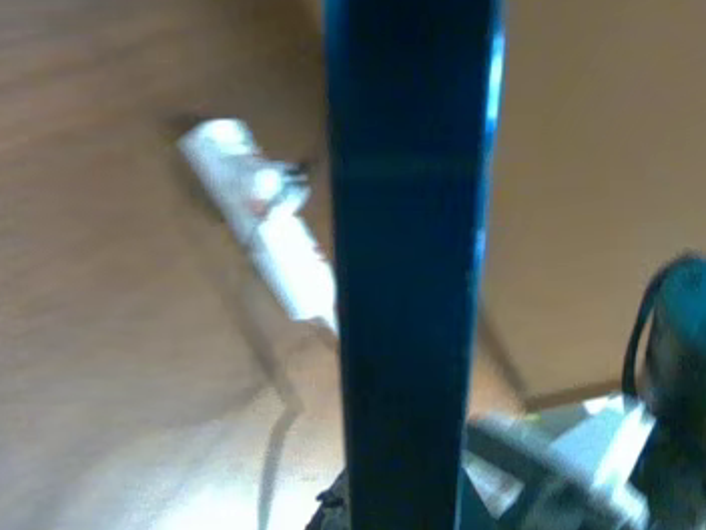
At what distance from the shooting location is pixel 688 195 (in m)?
0.829

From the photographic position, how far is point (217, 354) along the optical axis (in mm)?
550

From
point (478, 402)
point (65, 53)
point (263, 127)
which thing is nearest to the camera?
point (65, 53)

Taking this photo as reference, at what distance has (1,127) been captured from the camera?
1.538 ft

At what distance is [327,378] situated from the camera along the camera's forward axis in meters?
0.653

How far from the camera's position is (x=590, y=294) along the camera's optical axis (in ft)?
3.107

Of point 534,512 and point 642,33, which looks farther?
point 642,33

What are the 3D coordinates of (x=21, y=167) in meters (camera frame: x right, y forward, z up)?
(-0.227, 0.469, 0.067)

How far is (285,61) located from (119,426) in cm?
52.2

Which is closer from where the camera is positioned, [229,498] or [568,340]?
[229,498]

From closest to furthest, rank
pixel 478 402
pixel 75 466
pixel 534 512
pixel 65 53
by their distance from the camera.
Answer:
1. pixel 534 512
2. pixel 75 466
3. pixel 65 53
4. pixel 478 402

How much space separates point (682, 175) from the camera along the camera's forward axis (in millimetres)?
823

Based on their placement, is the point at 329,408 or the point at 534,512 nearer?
the point at 534,512

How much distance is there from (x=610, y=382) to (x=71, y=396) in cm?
80.7

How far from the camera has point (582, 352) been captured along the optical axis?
0.993 m

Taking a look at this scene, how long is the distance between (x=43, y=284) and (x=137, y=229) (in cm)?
9.7

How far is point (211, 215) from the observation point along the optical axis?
23.85 inches

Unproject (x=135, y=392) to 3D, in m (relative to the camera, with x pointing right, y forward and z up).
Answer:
(-0.152, 0.474, -0.090)

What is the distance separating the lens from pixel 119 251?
50.9cm

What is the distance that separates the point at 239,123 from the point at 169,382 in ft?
0.999

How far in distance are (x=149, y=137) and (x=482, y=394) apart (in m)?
0.582

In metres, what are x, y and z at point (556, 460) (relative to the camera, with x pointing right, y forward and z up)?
(0.066, 0.205, -0.063)

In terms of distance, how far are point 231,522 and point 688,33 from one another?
73.7 cm
